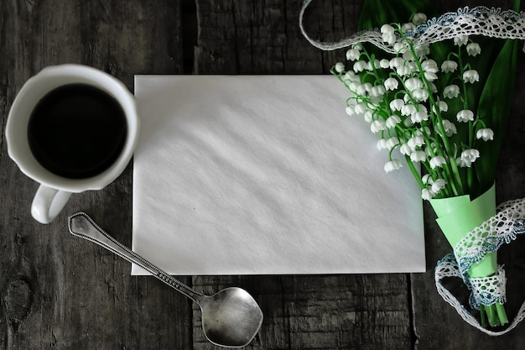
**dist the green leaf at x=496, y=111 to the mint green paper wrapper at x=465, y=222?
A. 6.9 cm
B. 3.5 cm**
A

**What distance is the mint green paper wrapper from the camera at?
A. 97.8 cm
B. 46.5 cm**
B

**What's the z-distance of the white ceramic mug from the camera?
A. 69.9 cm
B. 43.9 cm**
B

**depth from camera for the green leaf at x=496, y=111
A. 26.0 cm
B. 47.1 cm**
B

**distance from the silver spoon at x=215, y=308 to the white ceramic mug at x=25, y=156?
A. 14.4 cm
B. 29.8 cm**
A

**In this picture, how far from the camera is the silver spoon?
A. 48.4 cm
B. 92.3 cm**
A

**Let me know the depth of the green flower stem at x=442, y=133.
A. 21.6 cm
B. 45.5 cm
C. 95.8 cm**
B

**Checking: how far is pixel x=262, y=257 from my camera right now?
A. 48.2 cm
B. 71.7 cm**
A

